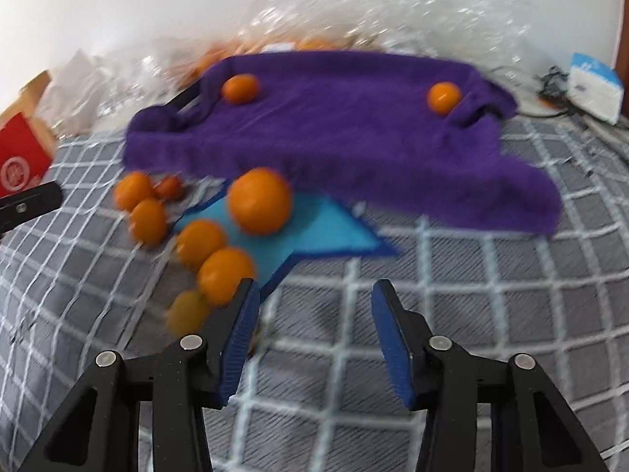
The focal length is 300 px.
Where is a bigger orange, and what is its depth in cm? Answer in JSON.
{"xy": [259, 201], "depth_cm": 17.4}
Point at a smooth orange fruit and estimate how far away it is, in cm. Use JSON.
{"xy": [219, 277], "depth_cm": 14.8}
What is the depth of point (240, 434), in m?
0.110
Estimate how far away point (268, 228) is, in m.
0.181
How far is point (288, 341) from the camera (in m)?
0.144
